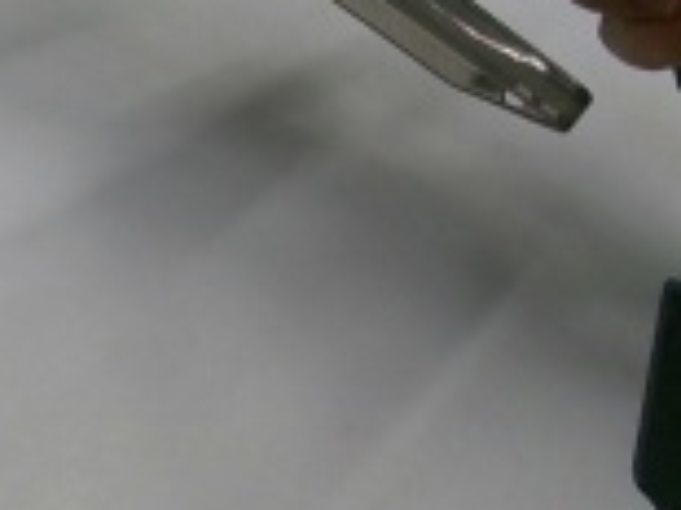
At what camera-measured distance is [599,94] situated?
0.474 m

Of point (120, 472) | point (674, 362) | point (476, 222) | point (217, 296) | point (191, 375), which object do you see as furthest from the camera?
point (476, 222)

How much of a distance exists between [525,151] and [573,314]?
8.1cm

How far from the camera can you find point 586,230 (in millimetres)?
393

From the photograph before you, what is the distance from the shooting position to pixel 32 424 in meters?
0.209

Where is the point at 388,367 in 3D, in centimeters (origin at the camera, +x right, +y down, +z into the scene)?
(1.3, 3.3, 28.7)

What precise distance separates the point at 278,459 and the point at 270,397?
1.9 cm

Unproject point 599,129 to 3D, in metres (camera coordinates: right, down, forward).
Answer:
(0.112, -0.054, 0.451)

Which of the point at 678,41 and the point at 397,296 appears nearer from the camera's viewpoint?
the point at 678,41

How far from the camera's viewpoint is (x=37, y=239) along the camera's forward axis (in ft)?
0.799

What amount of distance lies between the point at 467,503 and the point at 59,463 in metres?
0.118

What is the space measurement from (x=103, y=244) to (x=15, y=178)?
0.030 metres

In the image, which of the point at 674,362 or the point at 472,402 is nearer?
the point at 674,362

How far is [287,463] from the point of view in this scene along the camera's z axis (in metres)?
0.243

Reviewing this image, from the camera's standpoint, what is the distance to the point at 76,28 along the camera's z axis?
30.6cm

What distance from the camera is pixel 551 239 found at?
0.376 m

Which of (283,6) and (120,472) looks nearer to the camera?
(120,472)

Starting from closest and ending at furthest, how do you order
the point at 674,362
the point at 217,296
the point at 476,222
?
the point at 674,362
the point at 217,296
the point at 476,222

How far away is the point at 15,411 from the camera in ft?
0.685

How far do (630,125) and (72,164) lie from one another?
0.950 ft

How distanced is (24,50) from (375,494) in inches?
6.62

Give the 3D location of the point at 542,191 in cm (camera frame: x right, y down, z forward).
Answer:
(7.7, -2.4, 39.5)

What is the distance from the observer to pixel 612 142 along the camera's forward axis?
44.9 centimetres
